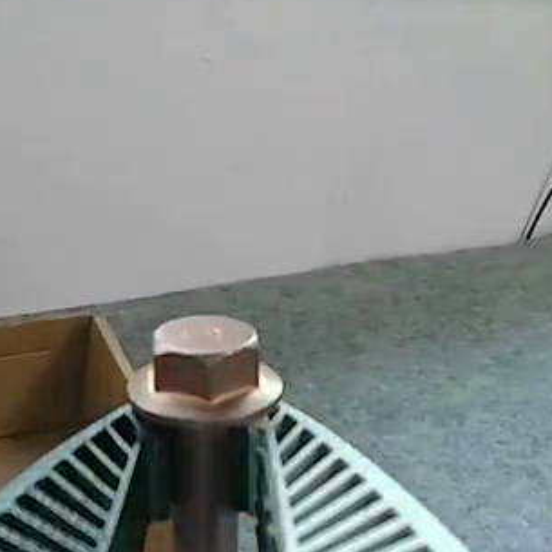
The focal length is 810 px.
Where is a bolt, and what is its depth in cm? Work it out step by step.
Location: (207, 355)
Edge pixels: (154, 359), (257, 359)
Span in pixels = 257 − 154 = 103 px
Real span ≈ 1.4 cm
Distance from the camera = focal length × real span / span in pixels = 810 × 1.4 / 103 = 11.0 cm
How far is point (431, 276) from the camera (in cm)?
63.7
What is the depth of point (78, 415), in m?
0.416
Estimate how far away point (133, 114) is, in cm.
45.7
